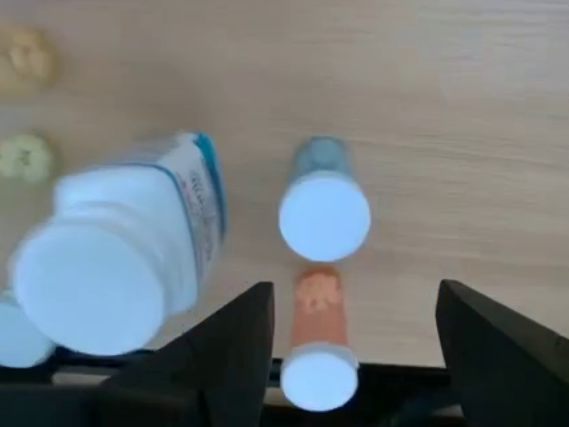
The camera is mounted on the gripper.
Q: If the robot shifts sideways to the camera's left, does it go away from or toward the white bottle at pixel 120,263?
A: toward
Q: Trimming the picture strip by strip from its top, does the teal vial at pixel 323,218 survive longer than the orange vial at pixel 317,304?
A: no
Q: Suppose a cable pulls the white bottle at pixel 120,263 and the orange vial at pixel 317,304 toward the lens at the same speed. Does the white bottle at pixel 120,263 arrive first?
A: yes
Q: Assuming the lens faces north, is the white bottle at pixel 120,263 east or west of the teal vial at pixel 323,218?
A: west
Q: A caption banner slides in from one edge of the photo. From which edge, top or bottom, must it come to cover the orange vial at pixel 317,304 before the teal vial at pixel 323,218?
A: bottom
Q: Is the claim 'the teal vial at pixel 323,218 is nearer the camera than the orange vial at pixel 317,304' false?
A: no
